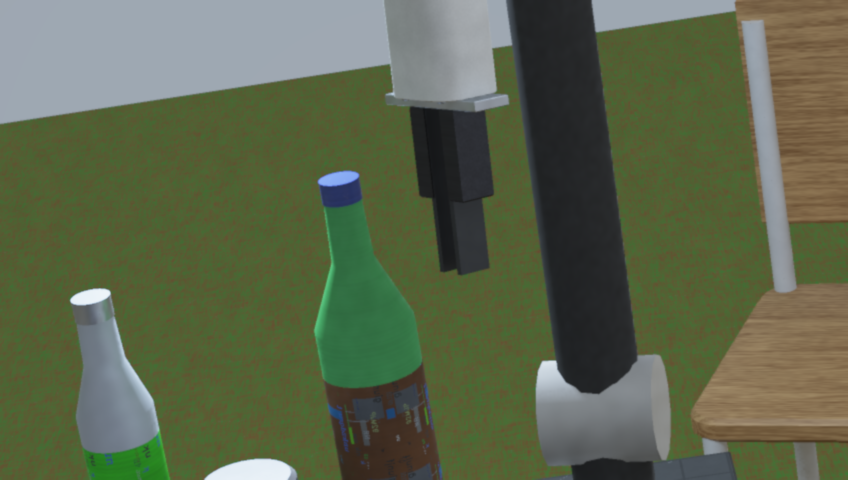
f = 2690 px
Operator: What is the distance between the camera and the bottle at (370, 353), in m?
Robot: approximately 1.98 m
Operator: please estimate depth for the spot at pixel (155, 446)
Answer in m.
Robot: approximately 2.06 m
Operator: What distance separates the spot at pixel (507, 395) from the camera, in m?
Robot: approximately 4.45 m
